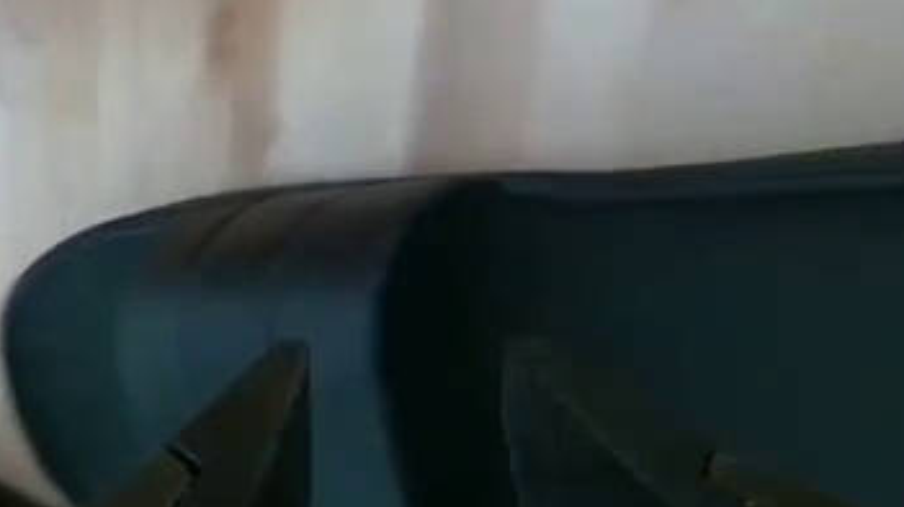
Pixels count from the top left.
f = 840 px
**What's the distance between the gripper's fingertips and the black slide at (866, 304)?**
3.3 in

